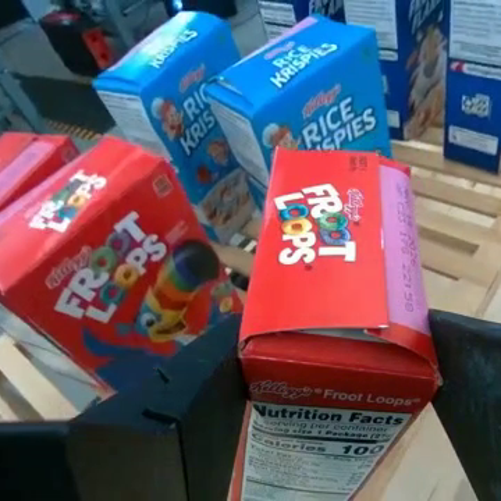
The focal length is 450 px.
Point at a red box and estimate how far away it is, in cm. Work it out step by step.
Position in the image: (96, 258)
Edges: (33, 323), (191, 210)
Size in pixels = √((191 - 33)² + (323 - 210)²) = 194 px
Physical size ≈ 7.1 cm
Depth = focal length × physical size / size in pixels = 450 × 7.1 / 194 = 16.5 cm
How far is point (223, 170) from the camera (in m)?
0.280
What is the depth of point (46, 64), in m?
3.399
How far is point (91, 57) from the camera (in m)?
2.833
